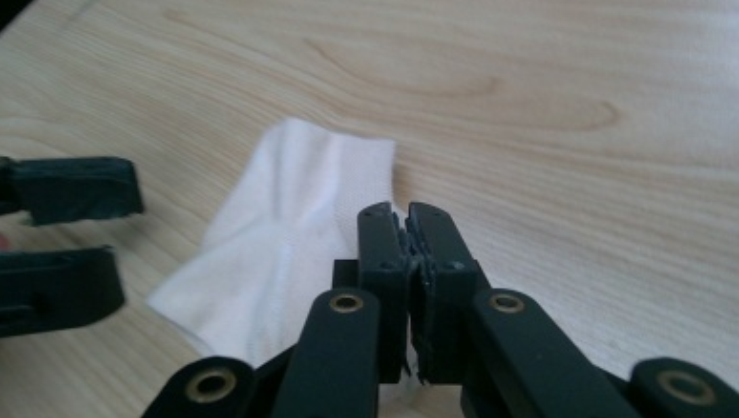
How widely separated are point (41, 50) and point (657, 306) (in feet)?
1.238

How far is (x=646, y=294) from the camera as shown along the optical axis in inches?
4.31

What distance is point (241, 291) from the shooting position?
0.114 metres

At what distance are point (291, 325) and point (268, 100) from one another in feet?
0.400

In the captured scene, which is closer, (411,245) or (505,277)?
(411,245)

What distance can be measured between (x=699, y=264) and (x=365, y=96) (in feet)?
0.412

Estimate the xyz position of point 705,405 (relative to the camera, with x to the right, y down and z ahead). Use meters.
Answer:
(0.042, 0.025, 0.051)

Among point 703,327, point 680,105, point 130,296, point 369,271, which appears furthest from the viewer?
point 130,296

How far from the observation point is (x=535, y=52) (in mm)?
157

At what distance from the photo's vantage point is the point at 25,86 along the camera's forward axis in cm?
27.0

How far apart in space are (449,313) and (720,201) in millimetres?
95

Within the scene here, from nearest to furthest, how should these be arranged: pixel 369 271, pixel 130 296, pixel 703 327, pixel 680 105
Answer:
pixel 369 271, pixel 703 327, pixel 680 105, pixel 130 296

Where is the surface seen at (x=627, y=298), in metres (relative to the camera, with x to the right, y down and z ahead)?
(0.069, 0.024, 0.111)

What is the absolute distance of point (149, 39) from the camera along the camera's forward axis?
24.8 cm

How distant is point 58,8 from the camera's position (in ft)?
1.013

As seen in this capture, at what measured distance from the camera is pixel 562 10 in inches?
6.41

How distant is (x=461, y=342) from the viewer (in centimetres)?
7.4

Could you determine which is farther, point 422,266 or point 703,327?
point 703,327

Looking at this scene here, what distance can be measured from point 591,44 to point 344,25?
10.7 cm

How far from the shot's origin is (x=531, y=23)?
0.164 meters

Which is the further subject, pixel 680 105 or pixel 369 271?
pixel 680 105

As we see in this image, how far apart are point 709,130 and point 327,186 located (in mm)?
115

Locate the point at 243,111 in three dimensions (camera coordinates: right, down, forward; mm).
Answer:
(-58, -45, 192)
